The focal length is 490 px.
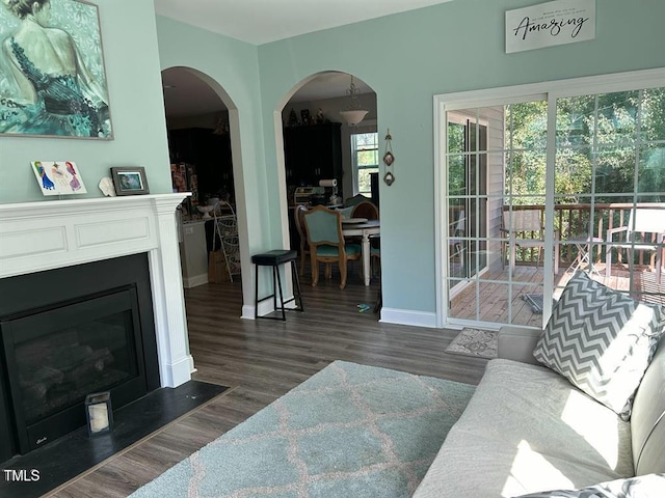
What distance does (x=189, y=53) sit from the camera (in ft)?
13.6

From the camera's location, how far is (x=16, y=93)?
253 cm

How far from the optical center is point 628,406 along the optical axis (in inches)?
76.3

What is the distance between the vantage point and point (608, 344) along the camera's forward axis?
2.02 metres

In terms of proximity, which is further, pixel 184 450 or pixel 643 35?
pixel 643 35

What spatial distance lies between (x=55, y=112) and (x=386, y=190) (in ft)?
8.83

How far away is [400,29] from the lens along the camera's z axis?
13.7 feet

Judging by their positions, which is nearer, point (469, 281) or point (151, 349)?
point (151, 349)

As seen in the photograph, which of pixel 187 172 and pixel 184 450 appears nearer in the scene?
pixel 184 450

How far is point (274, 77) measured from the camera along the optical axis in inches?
192

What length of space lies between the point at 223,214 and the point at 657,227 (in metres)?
6.51

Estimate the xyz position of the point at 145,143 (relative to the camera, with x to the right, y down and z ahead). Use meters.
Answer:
(-1.23, -0.70, 3.24)

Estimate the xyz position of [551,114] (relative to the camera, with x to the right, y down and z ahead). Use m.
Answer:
(1.67, -1.03, 3.74)

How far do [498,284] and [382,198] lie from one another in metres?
1.26

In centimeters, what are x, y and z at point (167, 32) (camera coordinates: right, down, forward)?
(-133, -175, 395)

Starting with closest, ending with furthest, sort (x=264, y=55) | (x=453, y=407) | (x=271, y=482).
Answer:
(x=271, y=482) < (x=453, y=407) < (x=264, y=55)

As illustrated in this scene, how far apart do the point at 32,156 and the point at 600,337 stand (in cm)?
291

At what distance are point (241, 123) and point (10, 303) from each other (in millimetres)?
2816

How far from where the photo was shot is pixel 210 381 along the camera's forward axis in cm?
348

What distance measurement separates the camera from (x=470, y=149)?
4156mm

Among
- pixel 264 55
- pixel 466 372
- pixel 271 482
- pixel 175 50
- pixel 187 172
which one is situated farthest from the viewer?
pixel 187 172

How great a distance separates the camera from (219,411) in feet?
9.90

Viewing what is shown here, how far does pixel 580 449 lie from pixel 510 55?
3.06 meters
